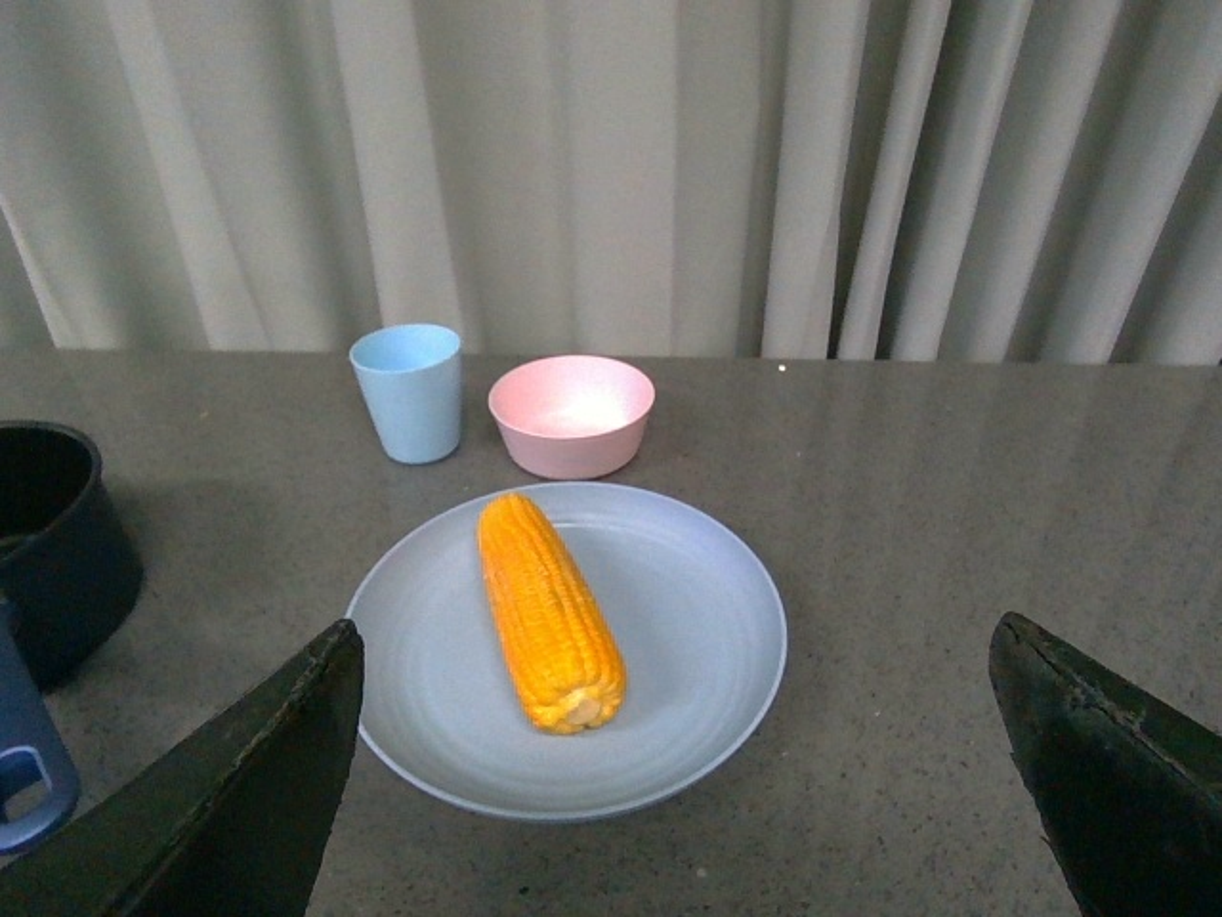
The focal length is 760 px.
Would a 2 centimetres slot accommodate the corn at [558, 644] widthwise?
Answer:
No.
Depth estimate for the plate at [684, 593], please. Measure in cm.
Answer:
43.7 centimetres.
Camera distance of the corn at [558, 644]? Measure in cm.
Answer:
34.8 centimetres.
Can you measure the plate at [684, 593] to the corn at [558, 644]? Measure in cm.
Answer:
11.1 centimetres.
